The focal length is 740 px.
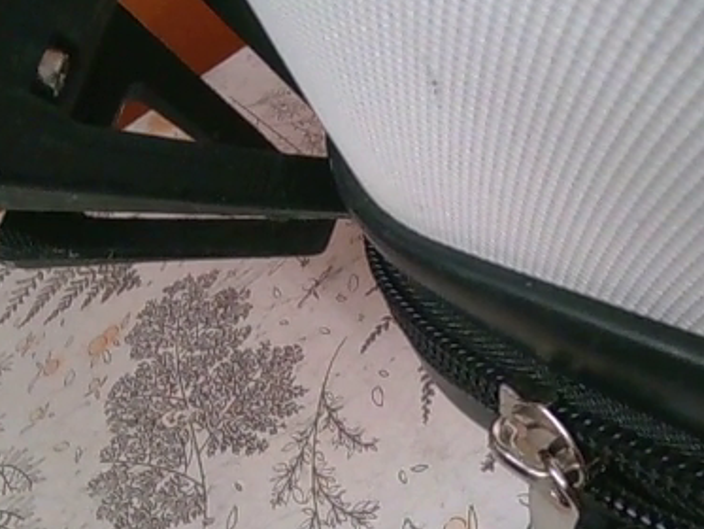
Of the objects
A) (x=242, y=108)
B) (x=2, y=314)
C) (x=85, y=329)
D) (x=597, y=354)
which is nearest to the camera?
(x=597, y=354)

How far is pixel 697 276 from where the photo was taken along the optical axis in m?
0.066

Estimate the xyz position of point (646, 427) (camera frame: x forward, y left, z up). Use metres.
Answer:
(0.081, -0.034, -0.019)

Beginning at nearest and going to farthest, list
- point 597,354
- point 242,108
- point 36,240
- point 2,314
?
point 597,354, point 36,240, point 2,314, point 242,108

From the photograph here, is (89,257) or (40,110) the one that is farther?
(89,257)

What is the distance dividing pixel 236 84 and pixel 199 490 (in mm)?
289

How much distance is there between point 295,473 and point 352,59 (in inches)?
6.88

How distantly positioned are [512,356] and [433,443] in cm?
12.9

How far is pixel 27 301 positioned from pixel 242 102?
0.159m

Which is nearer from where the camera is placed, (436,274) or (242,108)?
(436,274)

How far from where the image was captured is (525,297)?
8.7 cm

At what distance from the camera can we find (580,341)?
3.29 inches

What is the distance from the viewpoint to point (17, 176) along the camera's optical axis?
10.5 cm

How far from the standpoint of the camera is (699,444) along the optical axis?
7.6cm

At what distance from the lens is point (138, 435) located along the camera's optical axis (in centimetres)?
28.3

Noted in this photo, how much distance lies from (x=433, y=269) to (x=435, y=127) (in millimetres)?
25

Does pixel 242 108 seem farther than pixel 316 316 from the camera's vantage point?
Yes

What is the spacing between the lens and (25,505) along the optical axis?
285mm

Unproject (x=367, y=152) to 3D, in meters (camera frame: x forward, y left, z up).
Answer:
(0.099, -0.002, 0.015)

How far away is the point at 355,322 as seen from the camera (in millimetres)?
271

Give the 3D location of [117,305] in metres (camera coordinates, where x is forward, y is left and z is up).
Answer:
(0.355, 0.106, -0.019)

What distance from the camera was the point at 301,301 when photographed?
29.3 cm

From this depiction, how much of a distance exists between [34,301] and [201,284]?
109 millimetres
